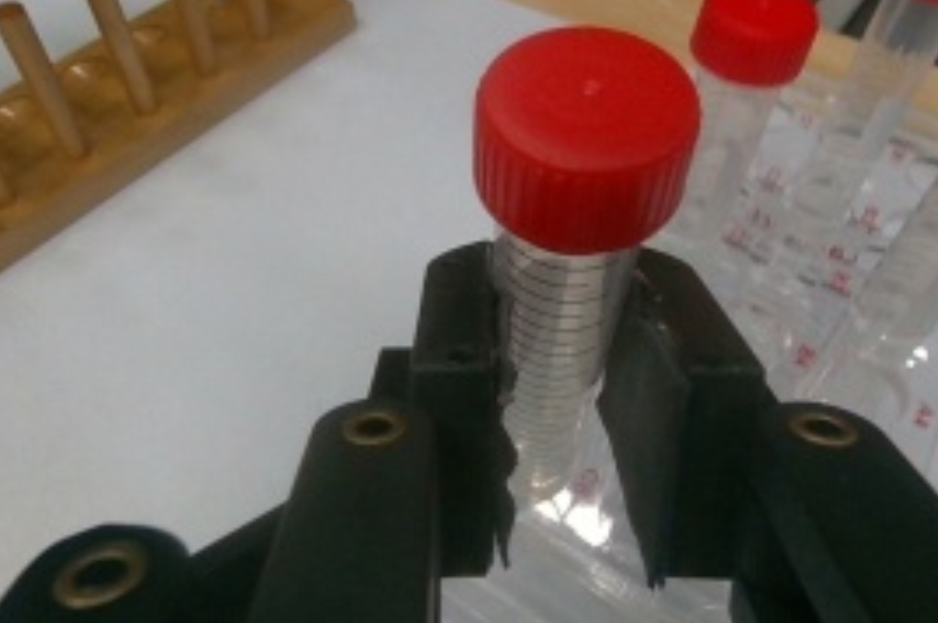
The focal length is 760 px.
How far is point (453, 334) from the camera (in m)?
0.080
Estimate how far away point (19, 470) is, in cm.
21.4
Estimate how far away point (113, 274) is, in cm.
25.9
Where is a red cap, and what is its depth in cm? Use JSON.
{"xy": [586, 103], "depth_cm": 5.5}
